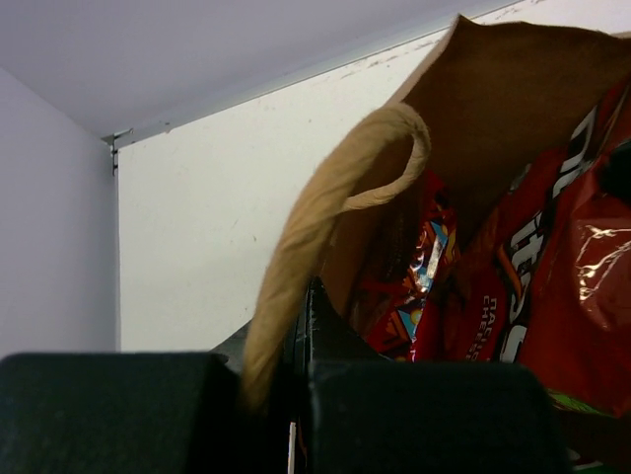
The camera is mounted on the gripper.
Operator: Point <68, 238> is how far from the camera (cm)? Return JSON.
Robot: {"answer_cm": 51.3}
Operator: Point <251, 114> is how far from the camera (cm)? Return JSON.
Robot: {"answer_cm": 56.9}
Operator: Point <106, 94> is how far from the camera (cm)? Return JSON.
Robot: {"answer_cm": 56.3}
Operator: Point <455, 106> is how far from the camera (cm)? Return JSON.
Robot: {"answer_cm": 16.5}
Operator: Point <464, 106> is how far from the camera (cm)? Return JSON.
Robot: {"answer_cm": 16.6}
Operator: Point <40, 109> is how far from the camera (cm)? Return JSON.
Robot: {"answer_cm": 53.5}
